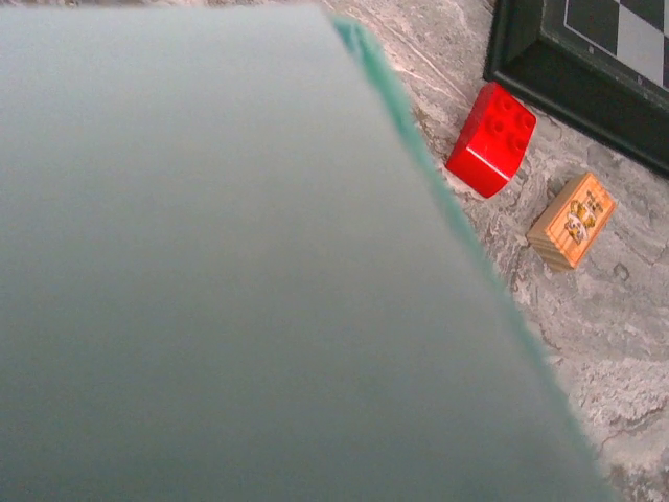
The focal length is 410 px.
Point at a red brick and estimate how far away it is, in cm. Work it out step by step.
Pixel: (491, 139)
Opposite edges: (471, 189), (514, 98)
Size in pixels = √((514 − 471)² + (189 − 98)²) = 101 px
Real size ≈ 5.5 cm
Depth = focal length × real size / size in pixels = 410 × 5.5 / 101 = 22.3 cm
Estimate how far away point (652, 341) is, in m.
0.261
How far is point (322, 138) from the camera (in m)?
0.201
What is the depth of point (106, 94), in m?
0.168
